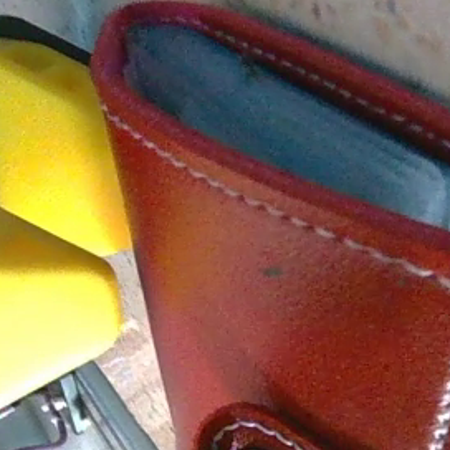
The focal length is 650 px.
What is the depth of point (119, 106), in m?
0.09
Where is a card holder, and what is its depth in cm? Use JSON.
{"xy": [331, 306], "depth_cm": 7.6}
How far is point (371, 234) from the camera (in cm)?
6.9
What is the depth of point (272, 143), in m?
0.09
